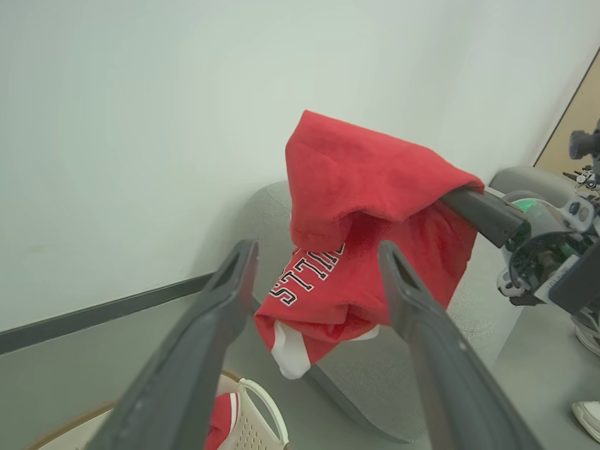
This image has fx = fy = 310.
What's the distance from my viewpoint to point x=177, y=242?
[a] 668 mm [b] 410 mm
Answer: a
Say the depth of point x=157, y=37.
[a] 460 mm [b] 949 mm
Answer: a
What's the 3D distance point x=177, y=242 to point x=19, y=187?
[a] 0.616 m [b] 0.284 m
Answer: b
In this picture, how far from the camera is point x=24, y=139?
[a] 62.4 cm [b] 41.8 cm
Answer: b
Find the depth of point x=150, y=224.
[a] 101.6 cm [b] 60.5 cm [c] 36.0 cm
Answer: b
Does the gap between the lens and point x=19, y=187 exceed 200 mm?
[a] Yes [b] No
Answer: a
